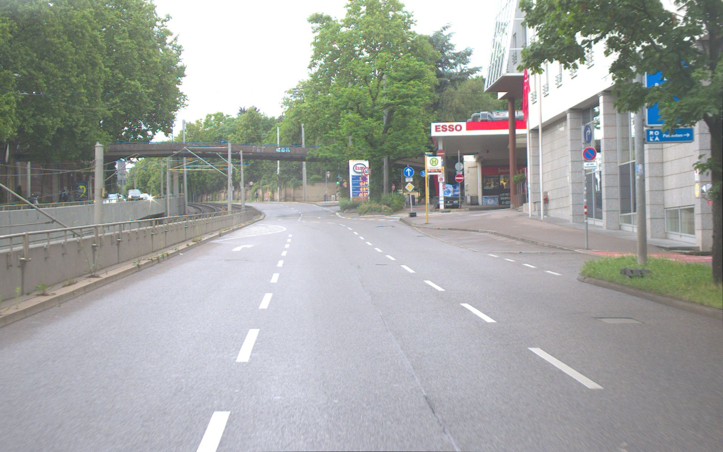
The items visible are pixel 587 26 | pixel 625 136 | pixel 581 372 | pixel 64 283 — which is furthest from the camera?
pixel 625 136

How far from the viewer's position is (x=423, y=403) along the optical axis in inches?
381

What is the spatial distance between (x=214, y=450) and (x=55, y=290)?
38.4ft

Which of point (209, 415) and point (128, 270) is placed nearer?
point (209, 415)

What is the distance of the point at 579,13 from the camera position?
2029 cm

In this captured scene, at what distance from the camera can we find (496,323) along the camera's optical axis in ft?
51.5

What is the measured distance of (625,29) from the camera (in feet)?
79.1

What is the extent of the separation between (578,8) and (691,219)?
2321 cm

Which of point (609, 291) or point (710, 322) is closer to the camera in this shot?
point (710, 322)

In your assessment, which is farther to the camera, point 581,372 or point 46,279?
point 46,279

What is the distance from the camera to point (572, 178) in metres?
60.9

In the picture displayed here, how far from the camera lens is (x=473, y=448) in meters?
8.01

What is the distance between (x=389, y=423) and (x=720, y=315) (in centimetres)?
933

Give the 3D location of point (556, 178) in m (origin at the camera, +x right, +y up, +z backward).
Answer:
(9.99, 2.14, -65.19)

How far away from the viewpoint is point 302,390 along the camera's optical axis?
10184 mm

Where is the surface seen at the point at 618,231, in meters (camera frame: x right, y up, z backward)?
(9.04, -0.35, -45.01)

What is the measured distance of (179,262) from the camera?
29682mm

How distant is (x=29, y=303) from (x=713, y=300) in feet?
30.5

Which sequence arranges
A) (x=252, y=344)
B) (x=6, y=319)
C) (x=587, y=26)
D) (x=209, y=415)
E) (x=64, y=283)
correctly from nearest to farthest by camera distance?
(x=209, y=415) < (x=252, y=344) < (x=6, y=319) < (x=64, y=283) < (x=587, y=26)

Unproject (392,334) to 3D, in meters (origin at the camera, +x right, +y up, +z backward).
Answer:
(0.38, -1.27, -14.63)

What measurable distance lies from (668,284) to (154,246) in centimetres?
1615

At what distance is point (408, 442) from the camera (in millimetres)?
8096

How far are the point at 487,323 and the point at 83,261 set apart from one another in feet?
32.5
